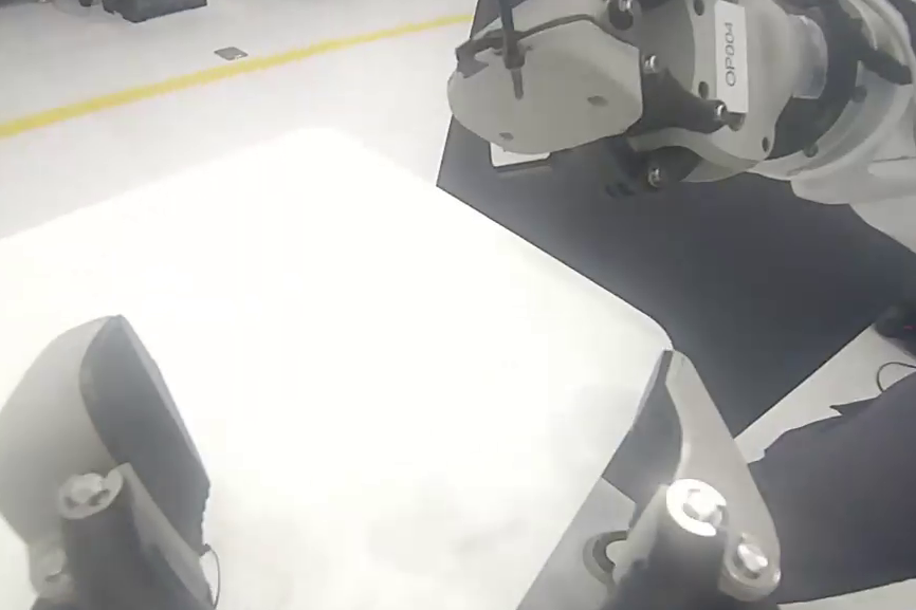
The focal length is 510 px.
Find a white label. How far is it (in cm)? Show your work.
Location: (732, 25)
Endpoints: (730, 2), (733, 112)
Size in pixels = sqrt((733 - 730)^2 + (112 - 2)^2) = 110 px
Physical size: about 3.9 cm
Distance = focal length * physical size / size in pixels = 510 * 3.9 / 110 = 18.1 cm
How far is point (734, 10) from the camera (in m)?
0.173
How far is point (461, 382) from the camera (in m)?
0.485
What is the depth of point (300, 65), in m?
2.470
